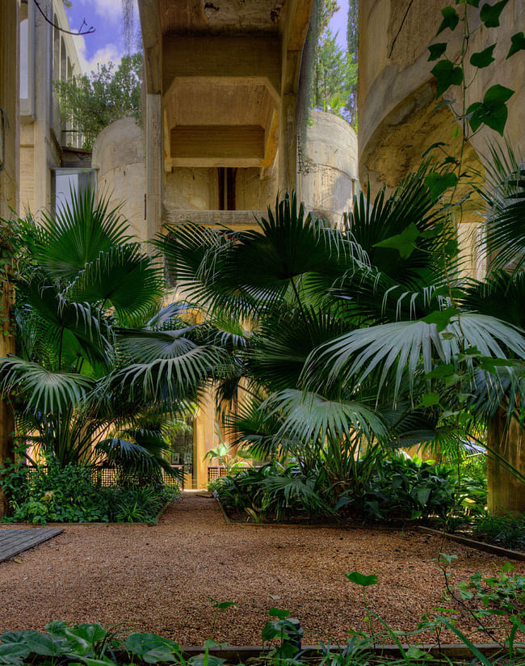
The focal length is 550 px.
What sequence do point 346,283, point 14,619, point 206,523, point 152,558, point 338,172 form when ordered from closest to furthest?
1. point 14,619
2. point 152,558
3. point 346,283
4. point 206,523
5. point 338,172

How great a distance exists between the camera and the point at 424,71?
5289mm

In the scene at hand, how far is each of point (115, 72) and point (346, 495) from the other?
15182mm

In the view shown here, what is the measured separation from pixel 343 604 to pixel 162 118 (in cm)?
974

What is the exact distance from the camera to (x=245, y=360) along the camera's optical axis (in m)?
4.95

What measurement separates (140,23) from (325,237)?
712cm

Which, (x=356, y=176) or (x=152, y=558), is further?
(x=356, y=176)

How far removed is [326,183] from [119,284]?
8096mm

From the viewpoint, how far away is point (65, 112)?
17.0m

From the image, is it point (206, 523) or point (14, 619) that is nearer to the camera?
point (14, 619)

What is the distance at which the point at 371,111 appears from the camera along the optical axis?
640 cm

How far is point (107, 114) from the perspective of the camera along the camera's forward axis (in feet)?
52.1

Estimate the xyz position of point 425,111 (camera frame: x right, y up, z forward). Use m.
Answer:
(1.70, 2.31, 5.71)

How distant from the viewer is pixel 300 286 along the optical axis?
4340 millimetres

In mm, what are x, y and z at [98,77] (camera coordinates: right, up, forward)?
(-4708, 7299, 15680)

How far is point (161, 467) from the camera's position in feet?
19.4

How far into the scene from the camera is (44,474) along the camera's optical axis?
4879mm

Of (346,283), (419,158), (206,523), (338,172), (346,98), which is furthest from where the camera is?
(346,98)

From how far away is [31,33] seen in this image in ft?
50.8

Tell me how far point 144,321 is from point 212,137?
8529 mm

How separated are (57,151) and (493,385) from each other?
17.3m

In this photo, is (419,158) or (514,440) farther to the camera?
(419,158)

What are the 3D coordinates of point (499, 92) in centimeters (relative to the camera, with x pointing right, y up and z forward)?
(46, 46, 106)
